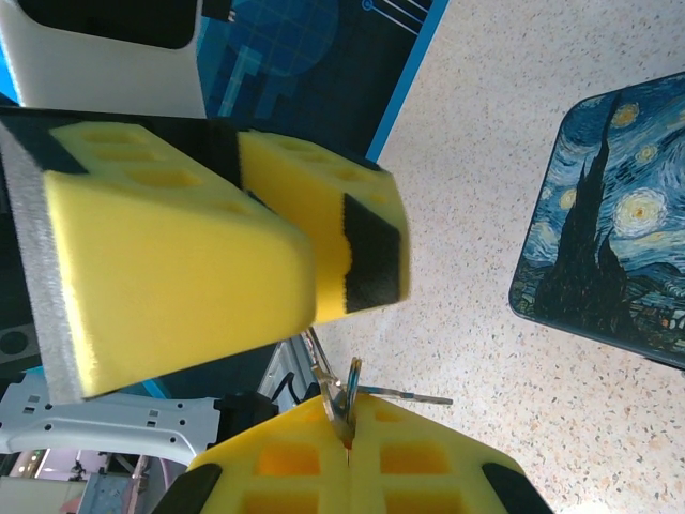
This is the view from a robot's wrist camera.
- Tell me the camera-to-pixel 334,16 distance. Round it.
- Somewhere near 25 in.
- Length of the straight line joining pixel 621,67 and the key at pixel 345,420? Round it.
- 14 in or so.
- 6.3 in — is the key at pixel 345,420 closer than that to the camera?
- Yes
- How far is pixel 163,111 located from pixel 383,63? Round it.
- Close to 25 in.
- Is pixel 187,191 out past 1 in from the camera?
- Yes
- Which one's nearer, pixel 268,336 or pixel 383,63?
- The closer one is pixel 268,336.
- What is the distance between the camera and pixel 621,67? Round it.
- That's 12 in.
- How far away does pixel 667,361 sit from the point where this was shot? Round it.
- Roughly 6 in.
